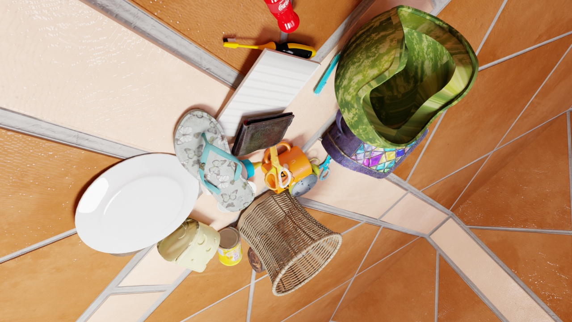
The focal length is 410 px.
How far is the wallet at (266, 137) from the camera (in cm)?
83.7
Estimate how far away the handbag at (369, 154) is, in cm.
100.5
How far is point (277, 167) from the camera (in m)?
0.908
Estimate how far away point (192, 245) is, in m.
0.926
